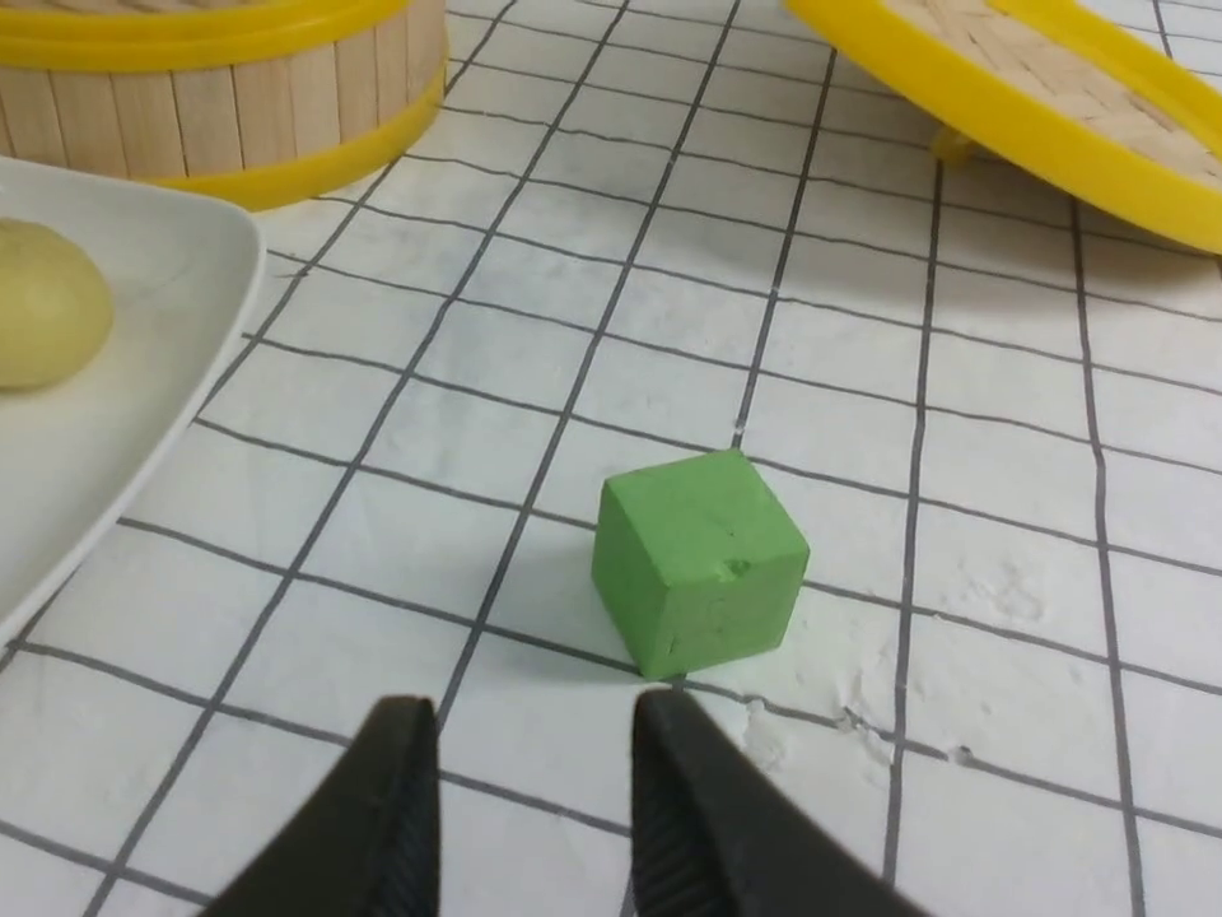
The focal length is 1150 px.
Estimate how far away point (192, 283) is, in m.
0.338
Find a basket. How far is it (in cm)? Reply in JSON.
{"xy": [238, 99], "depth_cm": 36.5}
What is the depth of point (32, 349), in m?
0.293
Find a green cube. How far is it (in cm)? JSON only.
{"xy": [702, 552], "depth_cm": 24.3}
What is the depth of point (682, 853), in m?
0.092
